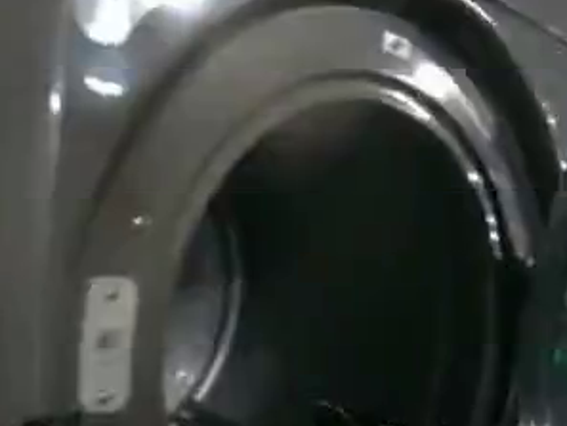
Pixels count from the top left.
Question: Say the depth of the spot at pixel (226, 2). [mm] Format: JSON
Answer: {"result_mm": 428}

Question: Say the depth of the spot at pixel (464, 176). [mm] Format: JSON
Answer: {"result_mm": 616}

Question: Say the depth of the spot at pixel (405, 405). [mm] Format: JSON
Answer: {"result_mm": 647}

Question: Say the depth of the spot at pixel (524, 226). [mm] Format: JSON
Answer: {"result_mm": 645}

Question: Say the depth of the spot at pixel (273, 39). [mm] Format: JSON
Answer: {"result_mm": 454}

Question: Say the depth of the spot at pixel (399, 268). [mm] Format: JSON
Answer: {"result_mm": 654}

